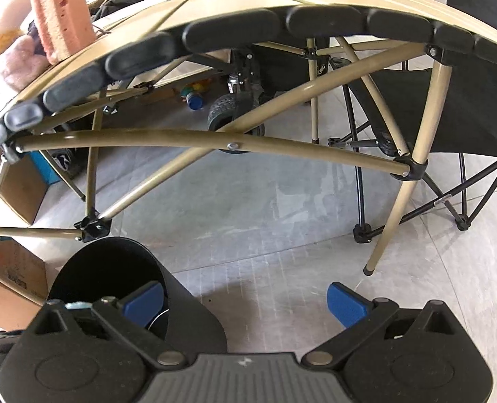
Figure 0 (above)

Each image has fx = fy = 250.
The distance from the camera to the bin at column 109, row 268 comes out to 13 inches.
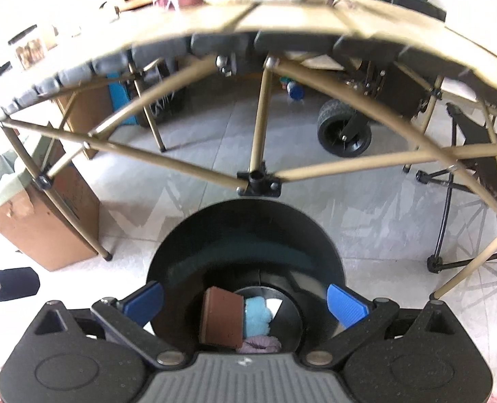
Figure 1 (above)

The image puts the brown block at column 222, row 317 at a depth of 15 inches.
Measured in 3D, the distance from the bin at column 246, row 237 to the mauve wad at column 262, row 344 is 8 inches.
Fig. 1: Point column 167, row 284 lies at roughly 12 inches from the camera.
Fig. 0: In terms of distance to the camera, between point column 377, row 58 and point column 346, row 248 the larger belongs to point column 346, row 248.
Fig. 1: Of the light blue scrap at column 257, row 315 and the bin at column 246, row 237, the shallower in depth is the bin.
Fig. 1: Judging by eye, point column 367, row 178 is 27 inches from the camera.
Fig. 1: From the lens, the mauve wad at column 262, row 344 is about 16 inches away.
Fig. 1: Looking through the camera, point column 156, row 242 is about 24 inches away.
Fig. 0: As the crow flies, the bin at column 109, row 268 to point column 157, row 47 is 14 inches.
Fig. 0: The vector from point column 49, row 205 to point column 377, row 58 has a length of 47 inches.
